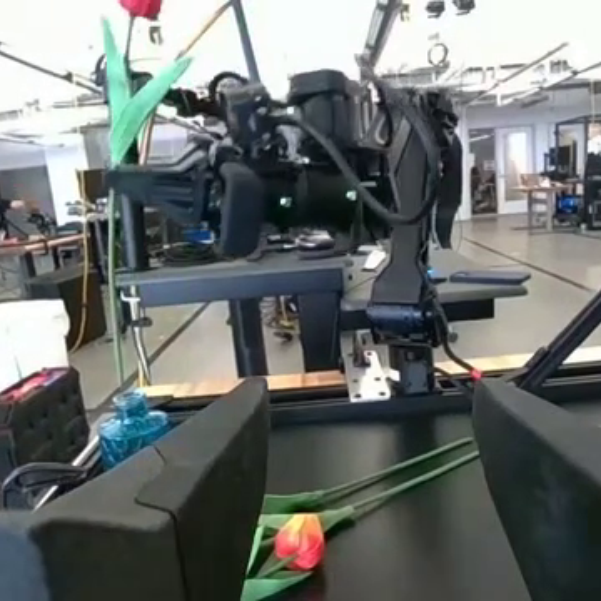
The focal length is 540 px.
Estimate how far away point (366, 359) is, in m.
0.795
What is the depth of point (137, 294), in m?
1.001
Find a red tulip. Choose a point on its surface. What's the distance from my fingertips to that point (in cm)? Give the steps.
Where the fingertips would meet: at (375, 400), depth ≈ 11.0 cm
Red tulip: at (299, 536), depth ≈ 39.4 cm
Forward = object depth − fingertip depth = 39.4 − 11.0 = 28.4 cm
Right of the fingertips ≈ -2.9 cm
Down from the fingertips ≈ 15.0 cm
Distance = √(forward² + right² + down²) = √(28.4² + (-2.9)² + 15.0²) = 32.2 cm
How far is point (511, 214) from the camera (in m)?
5.211
